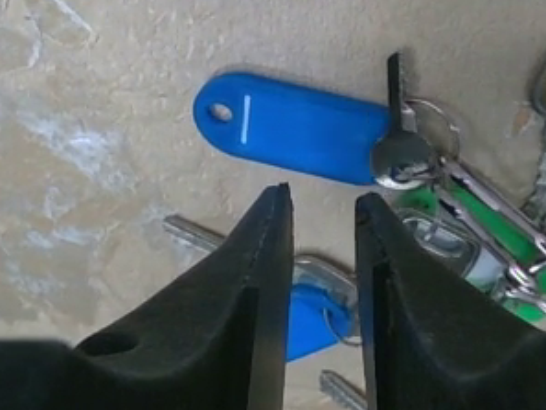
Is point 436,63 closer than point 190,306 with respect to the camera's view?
No

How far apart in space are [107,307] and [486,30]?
136 millimetres

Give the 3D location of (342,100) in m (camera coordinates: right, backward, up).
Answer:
(0.015, -0.152, 0.022)

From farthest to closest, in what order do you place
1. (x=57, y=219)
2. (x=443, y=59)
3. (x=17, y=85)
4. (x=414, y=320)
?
(x=57, y=219)
(x=17, y=85)
(x=443, y=59)
(x=414, y=320)

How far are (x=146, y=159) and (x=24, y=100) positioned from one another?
0.032 metres

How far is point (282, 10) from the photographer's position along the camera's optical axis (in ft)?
0.474

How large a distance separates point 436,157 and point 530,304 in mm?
48

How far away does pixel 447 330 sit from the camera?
0.080m

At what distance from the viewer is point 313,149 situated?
159mm

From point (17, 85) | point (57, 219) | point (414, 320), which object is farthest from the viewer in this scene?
point (57, 219)

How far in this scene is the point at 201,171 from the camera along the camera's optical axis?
0.176m

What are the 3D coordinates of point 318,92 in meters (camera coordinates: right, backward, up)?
(0.010, -0.153, 0.024)

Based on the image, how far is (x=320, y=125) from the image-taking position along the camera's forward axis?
0.155m

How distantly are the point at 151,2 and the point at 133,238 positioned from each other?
0.227 feet

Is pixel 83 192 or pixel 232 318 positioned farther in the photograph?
pixel 83 192

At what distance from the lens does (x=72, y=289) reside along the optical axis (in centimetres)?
21.5

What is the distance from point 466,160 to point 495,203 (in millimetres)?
12

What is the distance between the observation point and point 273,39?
5.88 inches

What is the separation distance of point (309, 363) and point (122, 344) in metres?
0.140

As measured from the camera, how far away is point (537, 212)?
0.160 meters

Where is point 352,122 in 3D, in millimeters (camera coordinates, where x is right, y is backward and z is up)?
(17, -153, 18)

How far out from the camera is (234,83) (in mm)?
155

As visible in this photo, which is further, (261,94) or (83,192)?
(83,192)
